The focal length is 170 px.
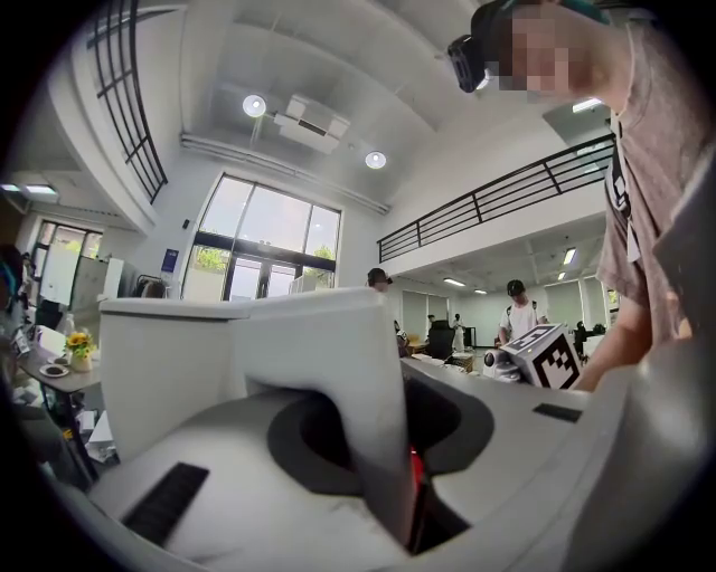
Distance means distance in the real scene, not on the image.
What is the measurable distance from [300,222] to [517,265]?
16.715 ft

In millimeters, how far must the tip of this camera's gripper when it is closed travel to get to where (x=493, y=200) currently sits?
3419

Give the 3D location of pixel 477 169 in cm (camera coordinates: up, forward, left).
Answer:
(219.8, 254.6, -215.7)

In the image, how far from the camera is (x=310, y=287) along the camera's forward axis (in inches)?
108.19

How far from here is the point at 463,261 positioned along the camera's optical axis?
3.220m

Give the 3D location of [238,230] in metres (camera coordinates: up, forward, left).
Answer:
(1.047, 2.857, 2.553)

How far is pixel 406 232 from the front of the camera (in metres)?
3.885

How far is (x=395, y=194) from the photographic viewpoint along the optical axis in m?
4.420

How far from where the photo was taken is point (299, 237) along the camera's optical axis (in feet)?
11.989

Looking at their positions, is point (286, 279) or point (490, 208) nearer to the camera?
point (490, 208)

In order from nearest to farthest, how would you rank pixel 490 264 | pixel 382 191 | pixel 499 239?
pixel 499 239 < pixel 490 264 < pixel 382 191

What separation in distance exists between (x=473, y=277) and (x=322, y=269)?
13.086 ft

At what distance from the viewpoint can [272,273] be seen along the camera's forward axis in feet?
10.678

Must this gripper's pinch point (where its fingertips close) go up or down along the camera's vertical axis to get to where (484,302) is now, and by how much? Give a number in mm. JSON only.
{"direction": "down", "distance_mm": 658}

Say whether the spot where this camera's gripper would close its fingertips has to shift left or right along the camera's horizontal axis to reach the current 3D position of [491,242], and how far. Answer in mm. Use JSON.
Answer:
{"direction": "right", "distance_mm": 1956}

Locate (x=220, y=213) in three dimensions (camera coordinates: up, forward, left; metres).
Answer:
(1.377, 2.631, 2.896)

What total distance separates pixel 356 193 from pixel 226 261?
337.8cm

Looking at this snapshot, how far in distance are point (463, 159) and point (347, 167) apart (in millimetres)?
2808

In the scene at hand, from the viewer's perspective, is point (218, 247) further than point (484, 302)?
No

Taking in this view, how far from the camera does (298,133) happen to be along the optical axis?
2.577m

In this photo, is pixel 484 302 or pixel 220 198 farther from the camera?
pixel 484 302

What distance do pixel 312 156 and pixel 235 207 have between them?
2.152 metres

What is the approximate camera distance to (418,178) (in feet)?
12.305

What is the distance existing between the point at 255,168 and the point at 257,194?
1.981ft

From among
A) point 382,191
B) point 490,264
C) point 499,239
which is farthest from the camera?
point 382,191

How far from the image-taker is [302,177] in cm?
335.5

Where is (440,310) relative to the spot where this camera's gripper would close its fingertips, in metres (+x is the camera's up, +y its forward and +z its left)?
(-0.948, 5.652, -2.687)
